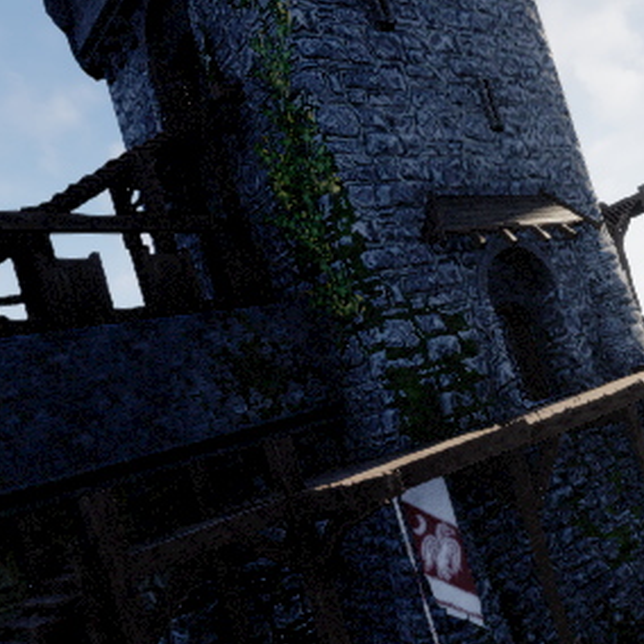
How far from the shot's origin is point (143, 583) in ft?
46.2

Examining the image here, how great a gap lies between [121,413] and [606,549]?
11204 millimetres

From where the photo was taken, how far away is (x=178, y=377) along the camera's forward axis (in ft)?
49.7

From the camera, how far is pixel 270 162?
18.1 m

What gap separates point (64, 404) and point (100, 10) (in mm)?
14141

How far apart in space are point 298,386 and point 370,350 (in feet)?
6.30

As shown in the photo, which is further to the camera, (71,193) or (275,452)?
(71,193)

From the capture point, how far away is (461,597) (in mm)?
11766

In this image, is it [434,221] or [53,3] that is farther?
[53,3]

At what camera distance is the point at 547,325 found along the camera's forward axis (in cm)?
1967

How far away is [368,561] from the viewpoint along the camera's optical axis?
622 inches

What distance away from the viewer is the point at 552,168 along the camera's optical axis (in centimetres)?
2060

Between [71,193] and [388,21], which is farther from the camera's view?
[388,21]

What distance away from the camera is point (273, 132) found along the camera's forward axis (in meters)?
17.5

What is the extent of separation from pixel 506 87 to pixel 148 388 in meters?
13.0

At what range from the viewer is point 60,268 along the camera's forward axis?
15.5 metres

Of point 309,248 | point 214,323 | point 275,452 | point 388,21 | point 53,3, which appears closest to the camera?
point 275,452

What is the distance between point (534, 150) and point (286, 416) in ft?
34.7

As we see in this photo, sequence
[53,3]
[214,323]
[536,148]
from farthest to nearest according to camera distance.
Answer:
[53,3] → [536,148] → [214,323]

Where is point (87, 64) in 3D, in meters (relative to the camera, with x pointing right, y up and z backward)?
(-6.99, 7.94, -25.05)

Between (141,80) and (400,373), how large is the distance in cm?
1280

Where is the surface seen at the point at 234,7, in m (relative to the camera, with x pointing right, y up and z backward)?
(-1.86, 7.36, -18.33)

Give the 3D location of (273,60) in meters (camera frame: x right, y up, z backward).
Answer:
(-0.94, 5.89, -17.36)
